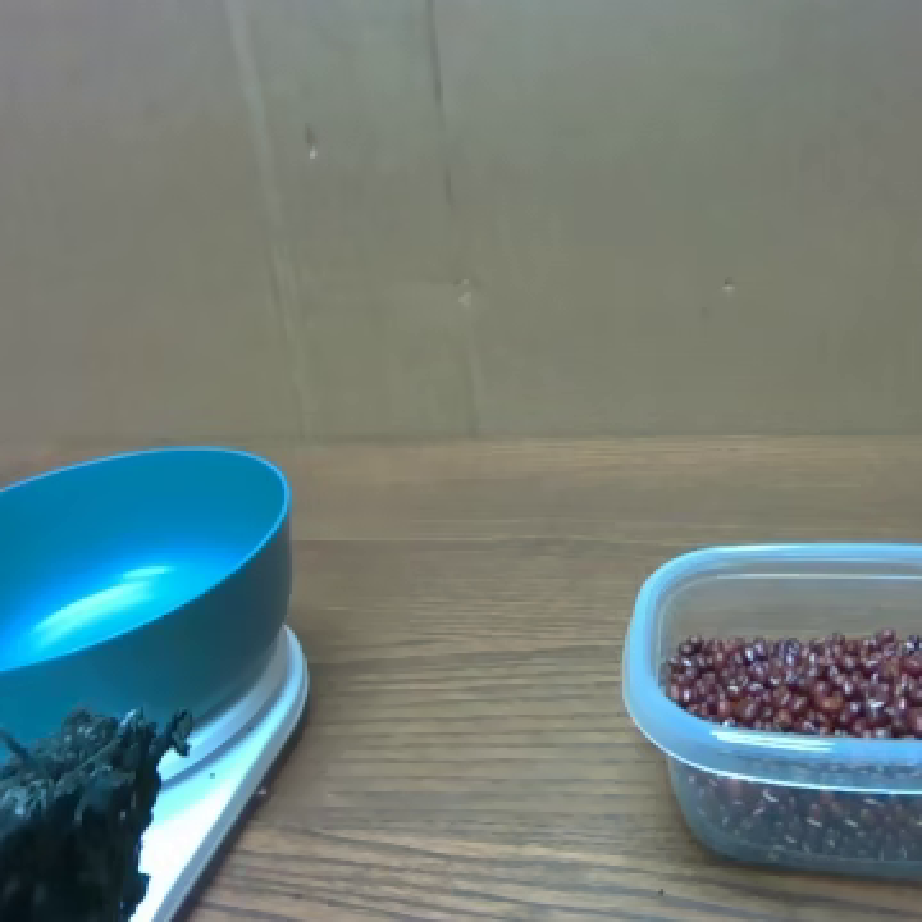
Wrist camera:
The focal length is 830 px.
| Tool tip up/down in camera frame to the white scale seen at (211, 777) | Down |
| the blue bowl seen at (88, 592) left/right of gripper | Left |
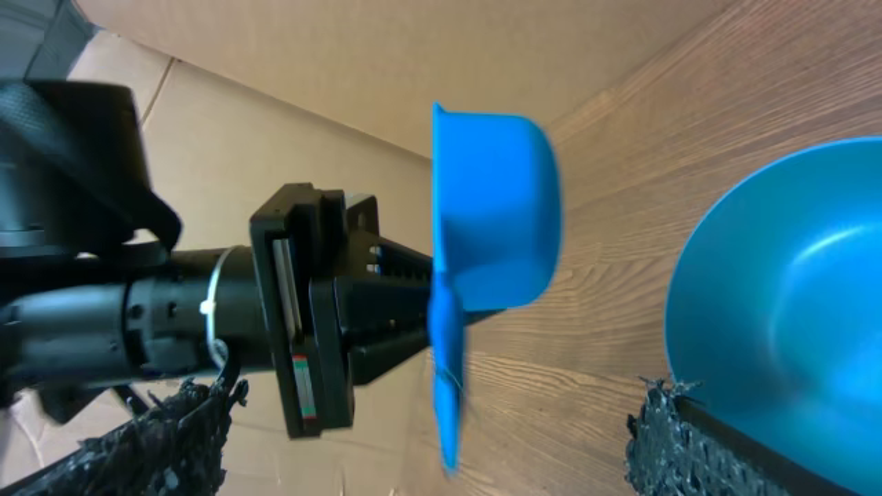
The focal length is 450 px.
| Tool tip up/down in camera frame to the small blue scoop seen at (498, 214) | Up |
| the blue bowl seen at (773, 314) left/right of gripper | Right |
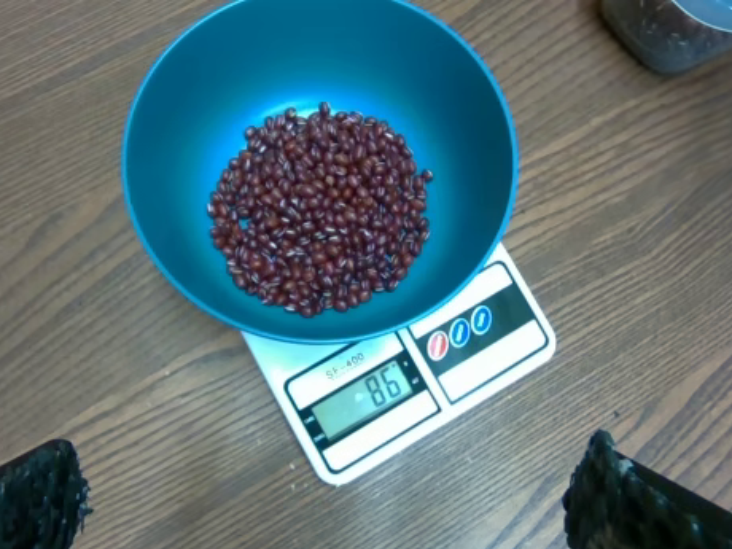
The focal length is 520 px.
| Tool tip up/down in camera frame to the blue bowl seen at (363, 54) | Up |
| the blue bowl seen at (363, 54) left/right of gripper | Right |
